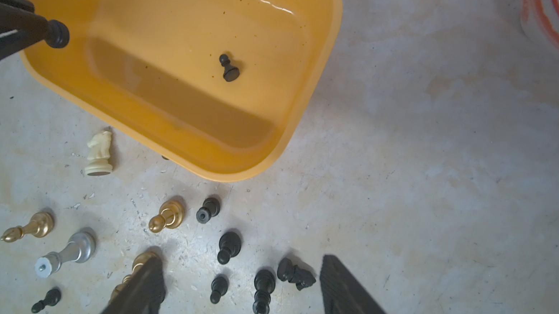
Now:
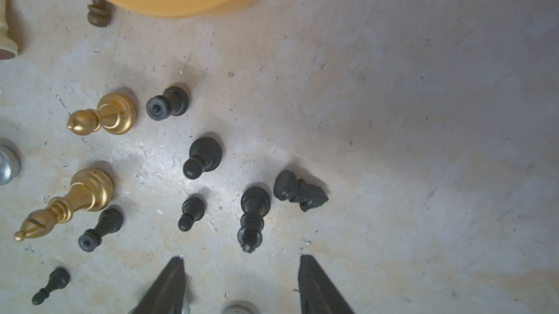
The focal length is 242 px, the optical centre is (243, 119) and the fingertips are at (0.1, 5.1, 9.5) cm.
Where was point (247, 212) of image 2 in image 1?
[259, 290]
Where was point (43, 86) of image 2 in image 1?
[123, 192]
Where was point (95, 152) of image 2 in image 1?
[151, 239]
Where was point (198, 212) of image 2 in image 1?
[223, 289]
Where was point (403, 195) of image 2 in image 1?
[368, 279]
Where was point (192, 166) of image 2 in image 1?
[223, 255]
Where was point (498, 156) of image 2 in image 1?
[426, 252]
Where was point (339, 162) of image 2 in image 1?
[321, 253]
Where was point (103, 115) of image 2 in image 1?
[166, 217]
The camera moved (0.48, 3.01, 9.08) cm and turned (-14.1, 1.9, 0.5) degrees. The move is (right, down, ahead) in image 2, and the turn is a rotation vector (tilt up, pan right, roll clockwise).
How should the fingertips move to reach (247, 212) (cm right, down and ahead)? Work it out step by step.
Same point in image 1: (259, 290)
Lens distortion: small
Corrected for the turn = (259, 290) rotated by (14.1, -1.9, -0.5) degrees = (250, 212)
Disparity in x = 250 - 247 = 3 px, too small to triangulate
Depth ~ 13.6 cm
Right of the camera ~ 0.3 cm
Down from the camera ~ 4.9 cm
Offset = (right, down, depth) - fingertips = (0.3, 4.9, 13.6) - (0.1, 5.1, 9.5) = (0.2, -0.2, 4.1) cm
Between the fingers? no
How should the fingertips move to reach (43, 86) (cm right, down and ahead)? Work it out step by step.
Same point in image 1: (123, 192)
Lens distortion: small
Corrected for the turn = (123, 192) rotated by (14.1, -1.9, -0.5) degrees = (119, 132)
Disparity in x = 119 - 43 = 76 px
Pixels from centre = 119 - 243 = -124 px
Depth = (focal length * move right - pixels from centre * move ahead) / disparity = (242 * 0.48 - (-124) * 9.08) / 76 = (116.16 - (-1125.92)) / 76 = 1242.08 / 76 = 16.3 cm
Right of the camera = (x - centre x) * depth / focal length = (43 - 243) * 16.3 / 242 = -13.5 cm
Down from the camera = (y - centre y) * depth / focal length = (86 - 119) * 16.3 / 242 = -2.2 cm
Offset = (right, down, depth) - fingertips = (-13.5, -2.2, 16.3) - (0.1, 5.1, 9.5) = (-13.6, -7.3, 6.8) cm
Between the fingers? no
